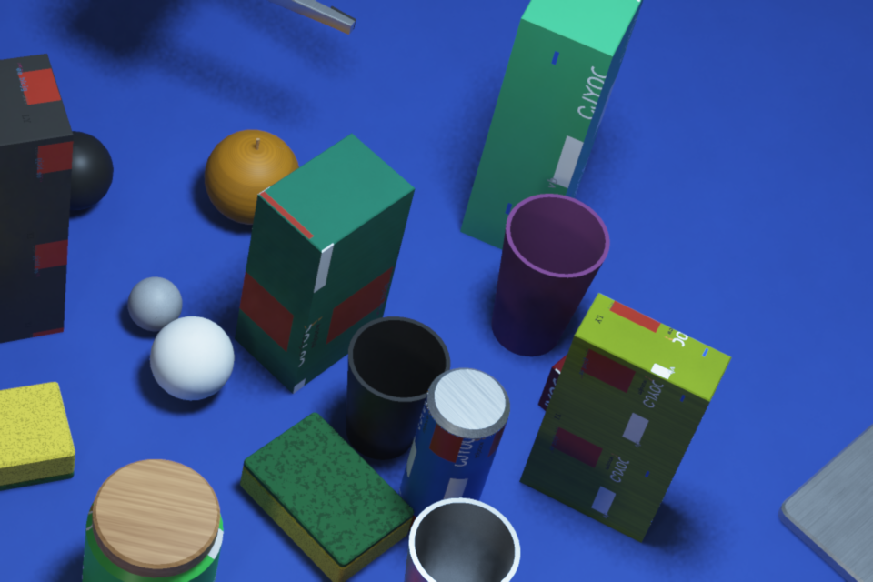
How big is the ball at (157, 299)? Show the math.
True span ≈ 3.7 cm
Endpoints: (131, 318), (176, 287)
Apparent span = √((176 - 131)² + (318 - 287)²) = 55 px
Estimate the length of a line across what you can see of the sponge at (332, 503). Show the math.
True span ≈ 10.4 cm
Endpoints: (272, 440), (381, 554)
Apparent span = √((381 - 272)² + (554 - 440)²) = 158 px
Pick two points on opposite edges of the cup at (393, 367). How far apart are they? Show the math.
True span ≈ 9.9 cm
Endpoints: (354, 445), (417, 321)
Apparent span = √((417 - 354)² + (445 - 321)²) = 139 px
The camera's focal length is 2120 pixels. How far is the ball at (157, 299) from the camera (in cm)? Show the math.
Distance = focal length · true span / apparent span = 2120 · 3.7 / 55 = 142.6 cm
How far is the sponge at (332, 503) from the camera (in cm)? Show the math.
Distance = focal length · true span / apparent span = 2120 · 10.4 / 158 = 139.5 cm
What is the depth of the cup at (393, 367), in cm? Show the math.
Distance = focal length · true span / apparent span = 2120 · 9.9 / 139 = 151.0 cm
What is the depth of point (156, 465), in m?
1.30
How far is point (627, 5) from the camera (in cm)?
142.0
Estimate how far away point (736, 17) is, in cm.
176.6
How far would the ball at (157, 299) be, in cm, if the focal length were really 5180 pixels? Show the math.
Distance = focal length · true span / apparent span = 5180 · 3.7 / 55 = 348.5 cm
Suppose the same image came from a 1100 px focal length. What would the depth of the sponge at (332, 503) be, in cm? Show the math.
Distance = focal length · true span / apparent span = 1100 · 10.4 / 158 = 72.4 cm
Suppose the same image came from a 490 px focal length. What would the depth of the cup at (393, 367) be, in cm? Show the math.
Distance = focal length · true span / apparent span = 490 · 9.9 / 139 = 34.9 cm
